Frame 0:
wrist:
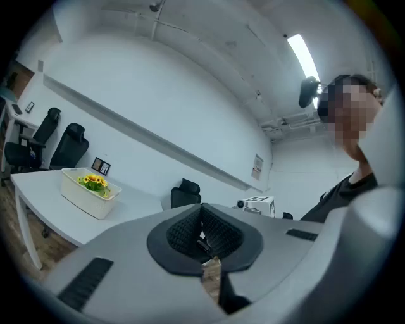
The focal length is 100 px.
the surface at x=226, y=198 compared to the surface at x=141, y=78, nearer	The surface at x=141, y=78.
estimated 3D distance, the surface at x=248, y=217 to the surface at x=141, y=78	64.8 in.
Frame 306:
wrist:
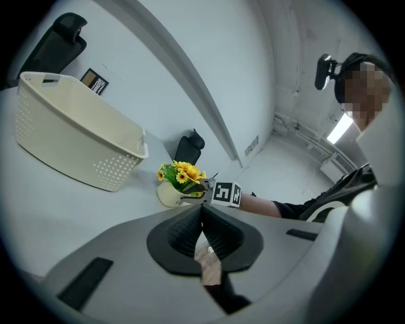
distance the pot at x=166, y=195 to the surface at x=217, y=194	7.0 in.
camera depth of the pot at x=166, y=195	12.3 in.
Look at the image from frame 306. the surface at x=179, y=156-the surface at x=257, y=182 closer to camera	The surface at x=179, y=156.
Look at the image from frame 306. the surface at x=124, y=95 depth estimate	22.0 in.
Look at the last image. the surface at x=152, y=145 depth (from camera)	27.1 in.
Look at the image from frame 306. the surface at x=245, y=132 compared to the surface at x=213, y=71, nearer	The surface at x=213, y=71.
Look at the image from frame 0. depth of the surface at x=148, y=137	43.6 in.
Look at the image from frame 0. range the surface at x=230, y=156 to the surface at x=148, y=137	50.8 in.
